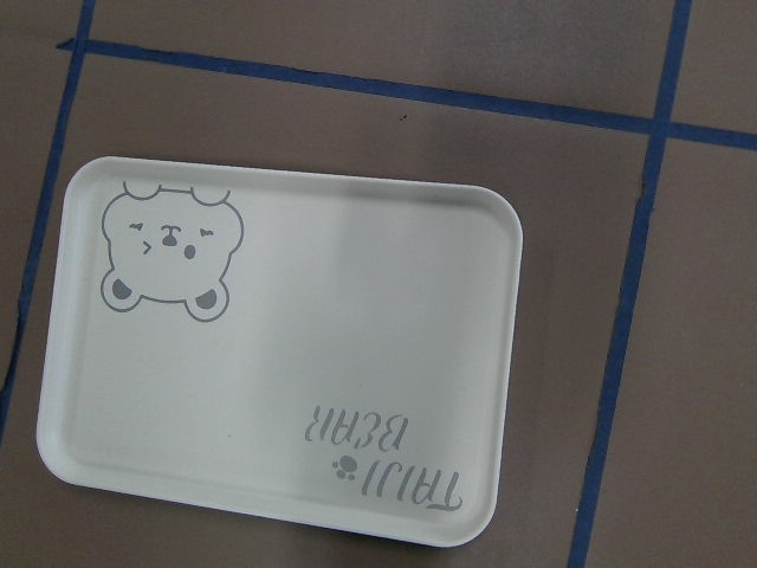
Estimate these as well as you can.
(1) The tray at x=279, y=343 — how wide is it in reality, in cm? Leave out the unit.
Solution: 31.1
